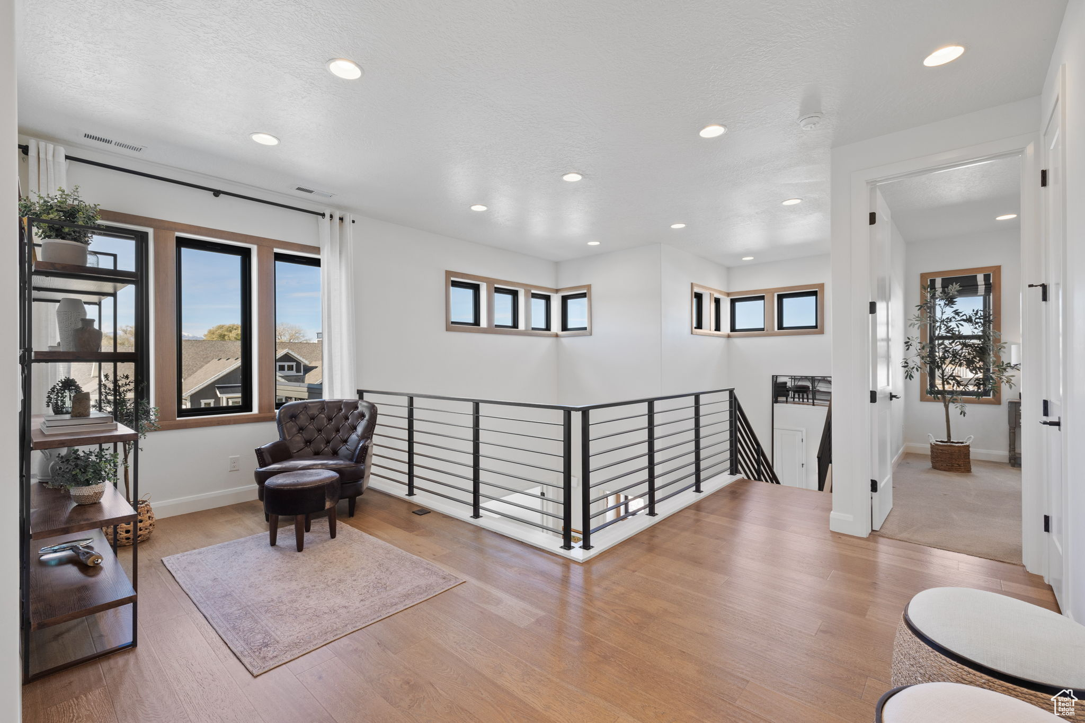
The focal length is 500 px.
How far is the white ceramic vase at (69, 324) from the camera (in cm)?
212.5
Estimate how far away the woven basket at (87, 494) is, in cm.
213.1
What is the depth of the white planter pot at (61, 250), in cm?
212.7
